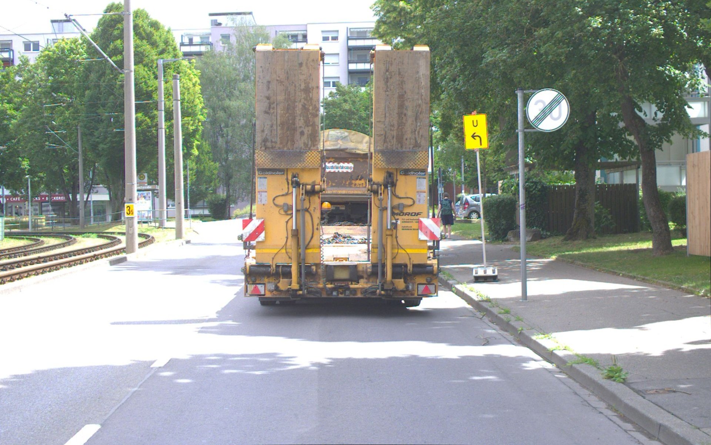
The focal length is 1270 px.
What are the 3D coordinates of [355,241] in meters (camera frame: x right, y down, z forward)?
(0.04, 0.36, 19.69)

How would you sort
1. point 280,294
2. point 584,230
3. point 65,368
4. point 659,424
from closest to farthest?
point 659,424
point 65,368
point 280,294
point 584,230

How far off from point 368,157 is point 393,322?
1122cm

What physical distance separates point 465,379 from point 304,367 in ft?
5.09

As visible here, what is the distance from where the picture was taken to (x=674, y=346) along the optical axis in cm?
1234

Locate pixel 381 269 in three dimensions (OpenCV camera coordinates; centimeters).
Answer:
(37, 64, 1609)

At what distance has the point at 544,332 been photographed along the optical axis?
14.2 m

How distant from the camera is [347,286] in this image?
16.2m

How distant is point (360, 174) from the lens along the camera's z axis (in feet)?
88.7

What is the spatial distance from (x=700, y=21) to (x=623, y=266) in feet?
15.3

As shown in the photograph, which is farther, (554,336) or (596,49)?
(596,49)

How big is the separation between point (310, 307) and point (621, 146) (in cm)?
1679

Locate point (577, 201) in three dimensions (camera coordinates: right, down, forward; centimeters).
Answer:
(697, -50, 3938)

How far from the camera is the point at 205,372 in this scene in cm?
1134

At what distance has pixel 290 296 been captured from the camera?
1612 centimetres

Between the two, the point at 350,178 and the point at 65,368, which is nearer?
the point at 65,368

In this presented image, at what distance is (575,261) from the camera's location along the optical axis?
89.4 feet

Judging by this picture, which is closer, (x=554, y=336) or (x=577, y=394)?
(x=577, y=394)

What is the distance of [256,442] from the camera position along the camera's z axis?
26.5 ft

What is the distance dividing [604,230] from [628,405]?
24.7 meters

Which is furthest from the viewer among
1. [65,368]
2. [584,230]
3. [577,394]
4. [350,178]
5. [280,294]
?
[584,230]

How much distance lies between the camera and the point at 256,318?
54.0ft

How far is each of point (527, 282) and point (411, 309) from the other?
4.71 meters
